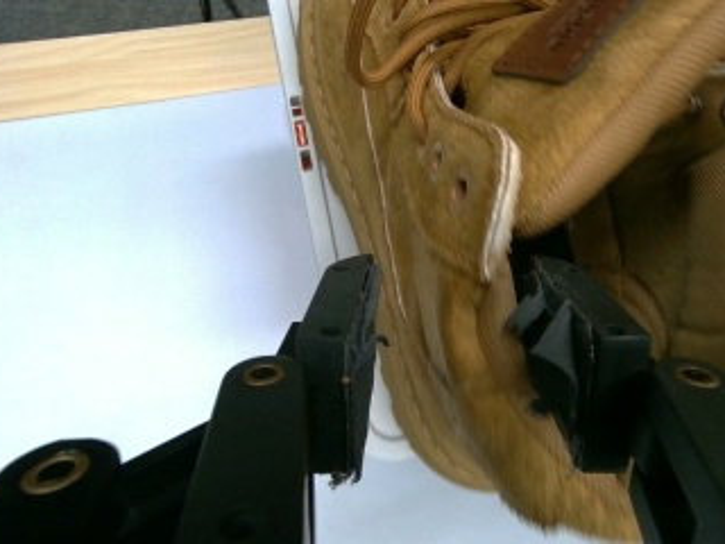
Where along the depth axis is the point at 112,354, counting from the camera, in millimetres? ~388 millimetres
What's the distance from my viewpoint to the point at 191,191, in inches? ~15.7 inches
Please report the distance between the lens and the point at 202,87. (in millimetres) ~406 millimetres
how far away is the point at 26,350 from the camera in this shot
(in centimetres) ~38.5 centimetres
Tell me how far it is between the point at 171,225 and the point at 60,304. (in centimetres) ~9.8 centimetres
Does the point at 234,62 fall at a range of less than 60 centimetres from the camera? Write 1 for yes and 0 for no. 1
